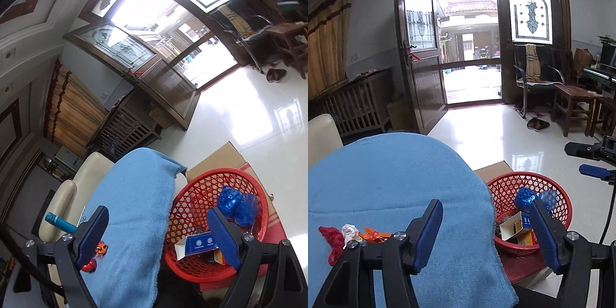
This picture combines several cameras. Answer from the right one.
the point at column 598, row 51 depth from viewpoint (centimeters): 182.4
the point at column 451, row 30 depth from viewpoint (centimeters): 218.3
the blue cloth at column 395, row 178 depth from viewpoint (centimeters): 46.1
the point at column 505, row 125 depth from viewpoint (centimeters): 198.0
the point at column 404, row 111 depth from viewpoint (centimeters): 214.6
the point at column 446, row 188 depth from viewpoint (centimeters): 40.3
